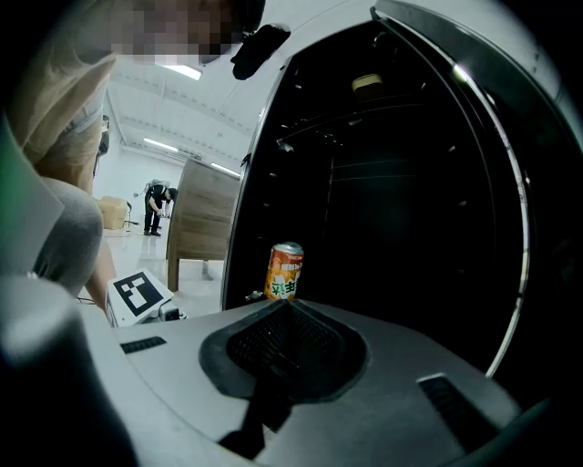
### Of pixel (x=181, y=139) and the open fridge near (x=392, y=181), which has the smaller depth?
The nearer one is the open fridge near (x=392, y=181).

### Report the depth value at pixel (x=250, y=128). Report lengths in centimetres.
I'd say 315.1 cm.

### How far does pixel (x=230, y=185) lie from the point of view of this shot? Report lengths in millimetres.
The camera is 851 mm from pixel (x=230, y=185).

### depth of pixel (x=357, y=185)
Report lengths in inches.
Looks like 15.1 in.

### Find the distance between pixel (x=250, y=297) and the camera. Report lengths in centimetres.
25.5 cm.

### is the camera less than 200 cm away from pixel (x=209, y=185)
yes

